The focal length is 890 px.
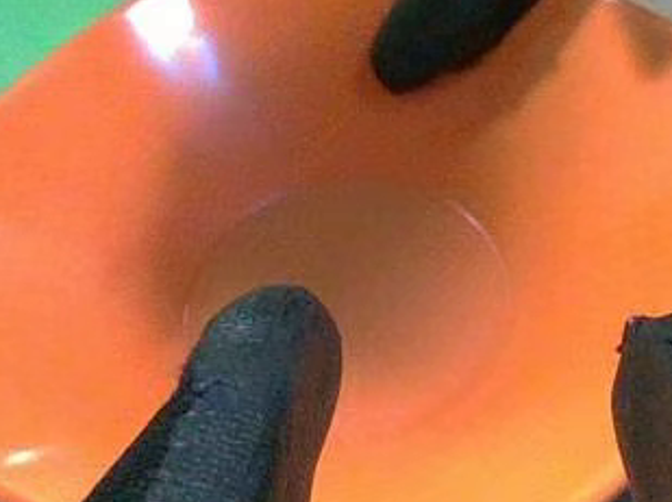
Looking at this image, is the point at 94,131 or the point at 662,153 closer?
the point at 662,153

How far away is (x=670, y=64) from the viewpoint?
22.2 cm

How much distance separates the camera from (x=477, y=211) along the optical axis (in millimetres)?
264

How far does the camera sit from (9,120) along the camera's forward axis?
268 millimetres

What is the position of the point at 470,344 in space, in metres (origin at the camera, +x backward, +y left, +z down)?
(-0.236, -0.036, 0.025)

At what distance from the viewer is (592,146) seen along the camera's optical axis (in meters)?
0.236

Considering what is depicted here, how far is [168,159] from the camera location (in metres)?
0.291

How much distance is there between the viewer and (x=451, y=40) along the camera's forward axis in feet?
0.837

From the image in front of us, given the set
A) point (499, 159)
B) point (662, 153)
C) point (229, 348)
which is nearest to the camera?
point (229, 348)

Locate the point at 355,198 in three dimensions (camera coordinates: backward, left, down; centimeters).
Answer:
(-28.4, -0.7, -1.6)

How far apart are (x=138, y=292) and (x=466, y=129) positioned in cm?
11.1

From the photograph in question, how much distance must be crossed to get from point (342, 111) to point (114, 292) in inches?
3.55

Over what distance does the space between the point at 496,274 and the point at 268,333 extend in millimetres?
173

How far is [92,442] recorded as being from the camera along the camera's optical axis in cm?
20.7

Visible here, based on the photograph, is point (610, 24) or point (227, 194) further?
point (227, 194)

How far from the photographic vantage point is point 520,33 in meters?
0.254

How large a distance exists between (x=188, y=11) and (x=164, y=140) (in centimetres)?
4.1

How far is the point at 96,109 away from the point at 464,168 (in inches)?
4.56

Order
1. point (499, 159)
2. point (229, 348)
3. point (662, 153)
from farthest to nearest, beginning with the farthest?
point (499, 159), point (662, 153), point (229, 348)

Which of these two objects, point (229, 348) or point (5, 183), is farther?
point (5, 183)

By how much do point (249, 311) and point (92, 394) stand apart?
14.8 cm

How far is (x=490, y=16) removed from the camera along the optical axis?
0.814 feet

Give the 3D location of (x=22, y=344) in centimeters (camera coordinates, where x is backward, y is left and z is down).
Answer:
(-22.7, 7.8, 2.4)
